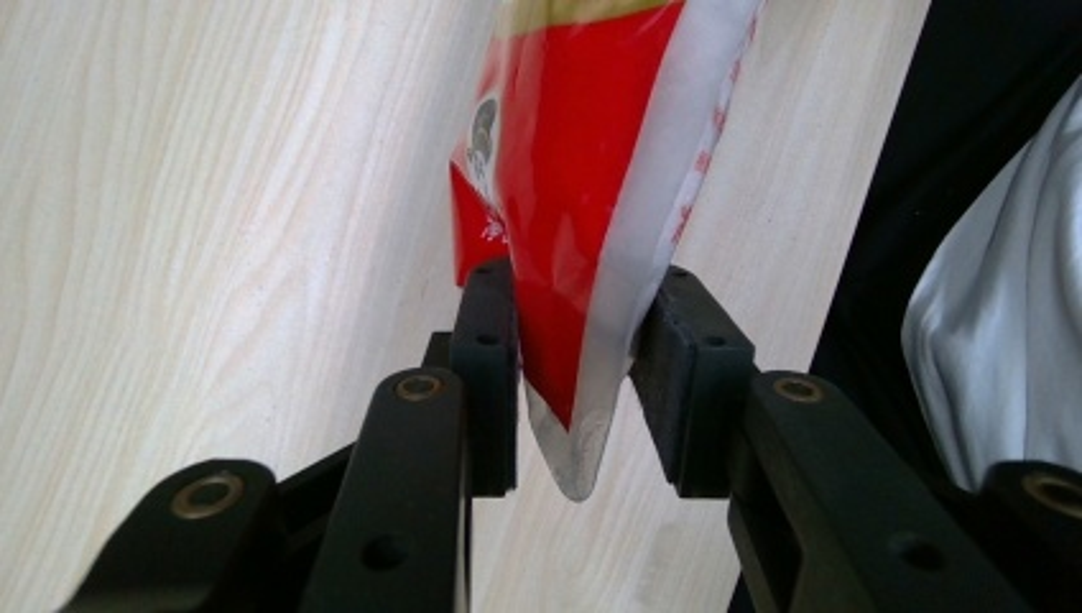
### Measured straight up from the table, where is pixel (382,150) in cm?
0 cm

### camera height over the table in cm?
26 cm

